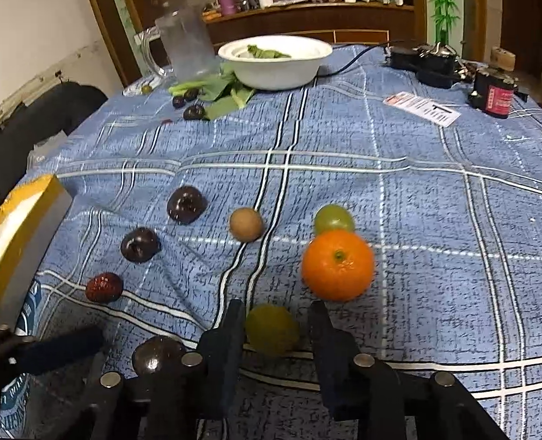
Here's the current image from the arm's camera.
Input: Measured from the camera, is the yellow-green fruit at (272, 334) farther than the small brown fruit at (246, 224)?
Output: Nope.
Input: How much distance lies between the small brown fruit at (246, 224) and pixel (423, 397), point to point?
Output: 12.9 centimeters.
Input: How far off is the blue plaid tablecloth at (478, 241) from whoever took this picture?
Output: 13.6 centimeters.
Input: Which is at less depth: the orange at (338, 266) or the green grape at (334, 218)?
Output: The orange.
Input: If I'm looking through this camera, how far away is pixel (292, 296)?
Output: 13.9 centimeters.
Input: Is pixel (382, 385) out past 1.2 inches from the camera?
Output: Yep.
